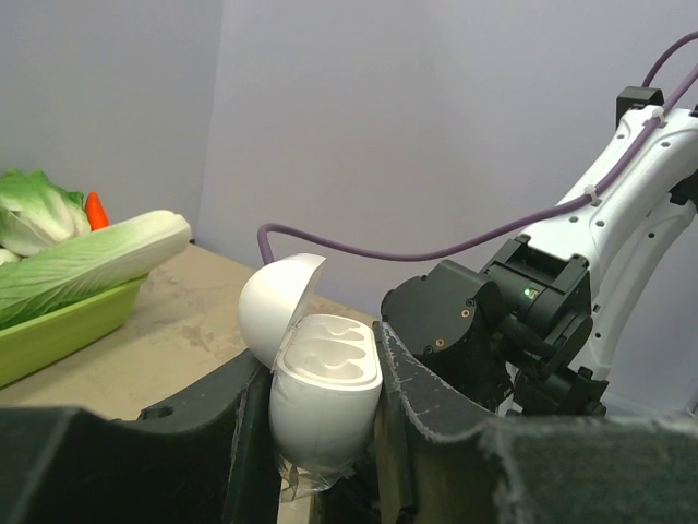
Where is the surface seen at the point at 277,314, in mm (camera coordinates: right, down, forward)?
(-17, 11, 94)

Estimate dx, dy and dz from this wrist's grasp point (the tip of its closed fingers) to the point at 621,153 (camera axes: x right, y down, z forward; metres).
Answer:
(0.225, -0.116, 0.195)

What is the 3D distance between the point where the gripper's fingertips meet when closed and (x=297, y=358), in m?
0.050

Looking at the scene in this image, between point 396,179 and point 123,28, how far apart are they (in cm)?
52.0

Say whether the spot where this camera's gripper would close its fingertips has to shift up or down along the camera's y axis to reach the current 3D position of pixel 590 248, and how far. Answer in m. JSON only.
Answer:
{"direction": "up", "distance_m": 0.037}

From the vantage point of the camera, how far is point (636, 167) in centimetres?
33.3

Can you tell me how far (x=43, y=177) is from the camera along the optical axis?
61.5 centimetres

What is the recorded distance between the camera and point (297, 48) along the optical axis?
0.815 meters

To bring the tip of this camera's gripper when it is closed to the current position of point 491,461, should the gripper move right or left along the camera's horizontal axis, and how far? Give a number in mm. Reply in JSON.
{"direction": "right", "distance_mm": 18}

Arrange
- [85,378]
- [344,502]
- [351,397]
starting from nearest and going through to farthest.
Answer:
[351,397]
[344,502]
[85,378]

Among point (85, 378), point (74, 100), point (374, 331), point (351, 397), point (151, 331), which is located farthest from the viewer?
point (74, 100)

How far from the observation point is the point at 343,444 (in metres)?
0.089

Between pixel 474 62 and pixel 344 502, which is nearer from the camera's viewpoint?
pixel 344 502

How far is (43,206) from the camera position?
1.815ft

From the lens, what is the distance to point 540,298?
28.4 cm

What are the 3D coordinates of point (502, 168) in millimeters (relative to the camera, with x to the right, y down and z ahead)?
(246, -163, 714)

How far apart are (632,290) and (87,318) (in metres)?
0.591

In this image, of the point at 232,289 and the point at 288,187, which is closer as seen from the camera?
the point at 232,289

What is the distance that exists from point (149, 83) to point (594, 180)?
758mm

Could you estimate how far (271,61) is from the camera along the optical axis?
842 mm

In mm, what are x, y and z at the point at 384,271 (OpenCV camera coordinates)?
(56, 11, 837)

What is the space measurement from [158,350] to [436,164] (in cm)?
53.6

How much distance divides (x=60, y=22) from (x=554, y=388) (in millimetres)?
805

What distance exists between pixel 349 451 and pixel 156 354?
0.528m

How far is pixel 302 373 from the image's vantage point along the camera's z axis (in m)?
0.092

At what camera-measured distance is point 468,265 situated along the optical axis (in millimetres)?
772

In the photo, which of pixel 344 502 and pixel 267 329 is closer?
pixel 267 329
